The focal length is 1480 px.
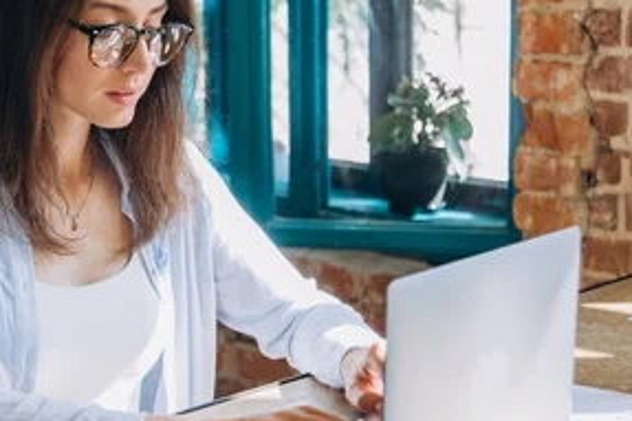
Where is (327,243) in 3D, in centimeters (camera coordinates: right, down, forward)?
(3, 8, 363)

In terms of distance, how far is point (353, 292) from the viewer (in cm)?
358

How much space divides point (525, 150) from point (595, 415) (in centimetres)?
141

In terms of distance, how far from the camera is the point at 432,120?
351 centimetres

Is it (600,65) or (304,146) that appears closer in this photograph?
(600,65)

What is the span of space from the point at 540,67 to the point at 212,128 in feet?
3.29

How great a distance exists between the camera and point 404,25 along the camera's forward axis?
138 inches

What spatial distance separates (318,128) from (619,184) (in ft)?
2.83

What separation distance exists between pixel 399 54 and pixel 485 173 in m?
0.35

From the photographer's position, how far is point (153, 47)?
2089 millimetres

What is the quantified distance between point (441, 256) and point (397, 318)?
2.13 meters

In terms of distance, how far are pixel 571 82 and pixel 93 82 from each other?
1.33 meters

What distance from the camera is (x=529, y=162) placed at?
321 centimetres

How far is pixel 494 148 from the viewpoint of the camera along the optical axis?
11.4ft

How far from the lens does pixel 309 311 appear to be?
2195 mm

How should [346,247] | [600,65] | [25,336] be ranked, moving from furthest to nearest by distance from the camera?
1. [346,247]
2. [600,65]
3. [25,336]

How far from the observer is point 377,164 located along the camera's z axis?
362 cm

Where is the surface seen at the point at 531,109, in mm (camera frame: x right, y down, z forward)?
(455, -215, 3187)

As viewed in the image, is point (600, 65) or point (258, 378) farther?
point (258, 378)

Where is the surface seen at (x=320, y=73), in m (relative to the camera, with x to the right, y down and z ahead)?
(0.01, -0.33, 3.62)

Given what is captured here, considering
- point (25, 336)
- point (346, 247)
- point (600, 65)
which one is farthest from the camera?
point (346, 247)

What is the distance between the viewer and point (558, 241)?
1633 mm

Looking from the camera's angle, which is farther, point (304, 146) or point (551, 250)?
point (304, 146)
